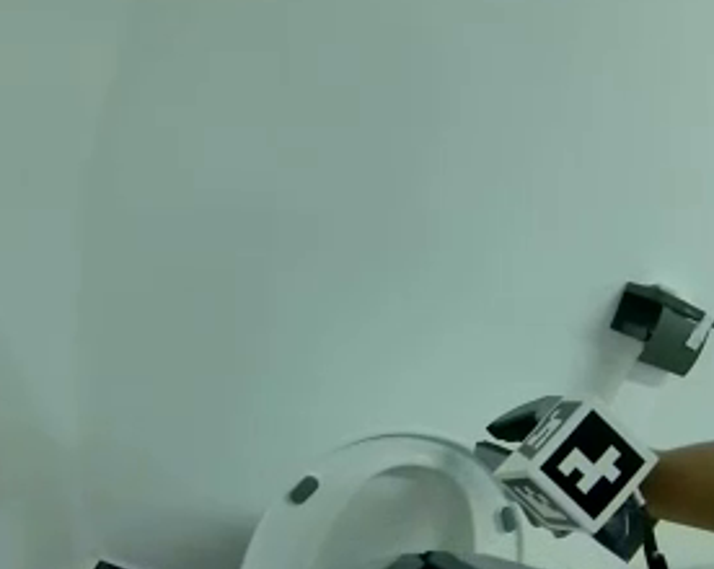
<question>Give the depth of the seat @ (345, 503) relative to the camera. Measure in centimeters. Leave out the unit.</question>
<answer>40.6</answer>
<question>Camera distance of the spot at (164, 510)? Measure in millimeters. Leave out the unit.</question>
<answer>757</answer>
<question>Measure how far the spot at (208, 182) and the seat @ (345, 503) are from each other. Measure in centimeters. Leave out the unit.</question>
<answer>56.0</answer>
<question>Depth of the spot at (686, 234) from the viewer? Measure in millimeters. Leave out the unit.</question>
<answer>631</answer>
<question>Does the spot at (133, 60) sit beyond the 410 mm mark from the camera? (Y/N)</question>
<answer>Y</answer>
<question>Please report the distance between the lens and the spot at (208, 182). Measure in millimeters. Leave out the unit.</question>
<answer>675</answer>
